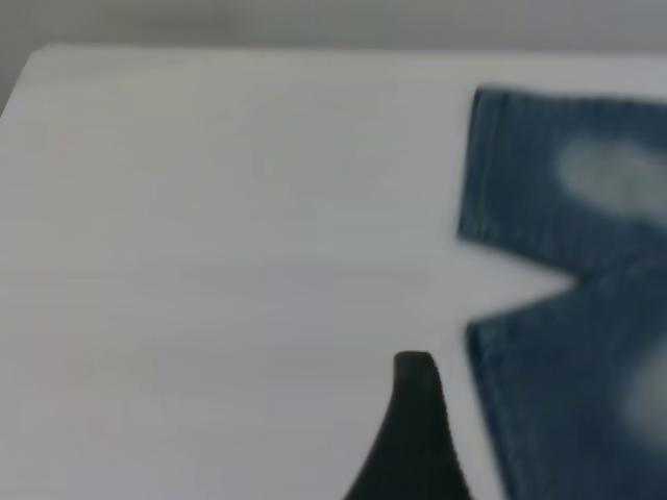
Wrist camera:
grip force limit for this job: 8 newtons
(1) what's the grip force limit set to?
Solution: the grip force limit is 8 newtons.
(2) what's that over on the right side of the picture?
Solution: blue denim shorts or pants
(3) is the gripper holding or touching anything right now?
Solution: no, it doesn't look like it's holding anything.
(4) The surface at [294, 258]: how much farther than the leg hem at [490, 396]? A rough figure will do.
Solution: Approx. 71 mm.
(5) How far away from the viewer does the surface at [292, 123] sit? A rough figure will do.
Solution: Approx. 630 mm.
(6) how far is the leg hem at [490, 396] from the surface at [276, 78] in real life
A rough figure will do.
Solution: Approx. 394 mm.
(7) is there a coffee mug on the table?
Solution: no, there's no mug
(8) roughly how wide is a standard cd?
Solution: a standard cd is about 12 cm across.
